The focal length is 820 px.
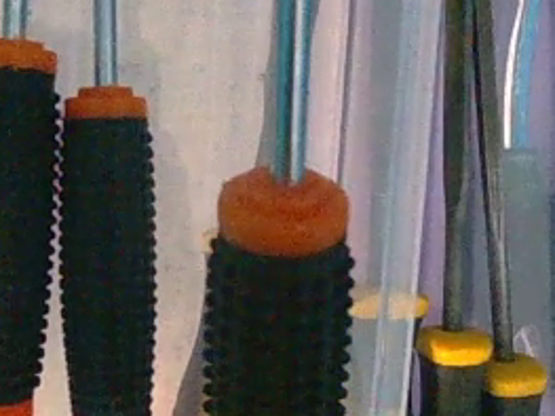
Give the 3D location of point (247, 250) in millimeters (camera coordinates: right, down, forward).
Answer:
(-3, 4, 79)

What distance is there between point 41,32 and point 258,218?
0.156 meters

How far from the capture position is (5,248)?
0.098 m

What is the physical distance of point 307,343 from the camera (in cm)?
8.1

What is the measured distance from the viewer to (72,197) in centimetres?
10.2

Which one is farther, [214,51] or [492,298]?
[214,51]

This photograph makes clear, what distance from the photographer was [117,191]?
4.03 inches

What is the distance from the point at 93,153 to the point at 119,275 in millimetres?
16

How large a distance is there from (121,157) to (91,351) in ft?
0.083

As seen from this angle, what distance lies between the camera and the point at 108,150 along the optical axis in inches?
4.02

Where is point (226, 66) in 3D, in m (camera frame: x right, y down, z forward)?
(-0.014, -0.039, 0.228)

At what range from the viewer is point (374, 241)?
159 mm

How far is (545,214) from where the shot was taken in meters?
0.253

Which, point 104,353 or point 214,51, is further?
point 214,51

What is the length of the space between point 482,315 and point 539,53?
0.359ft

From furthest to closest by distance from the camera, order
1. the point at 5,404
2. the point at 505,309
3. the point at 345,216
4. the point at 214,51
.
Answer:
1. the point at 214,51
2. the point at 505,309
3. the point at 5,404
4. the point at 345,216

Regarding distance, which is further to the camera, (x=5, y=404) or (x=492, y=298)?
(x=492, y=298)

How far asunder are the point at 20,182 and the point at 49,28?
12.7cm

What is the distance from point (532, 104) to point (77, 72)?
13.2 centimetres

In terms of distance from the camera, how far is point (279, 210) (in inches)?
3.06

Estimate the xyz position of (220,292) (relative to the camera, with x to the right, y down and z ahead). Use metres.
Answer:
(-0.006, 0.008, 0.081)

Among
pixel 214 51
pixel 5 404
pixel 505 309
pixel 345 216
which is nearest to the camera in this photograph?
pixel 345 216

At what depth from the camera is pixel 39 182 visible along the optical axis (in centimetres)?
10.0
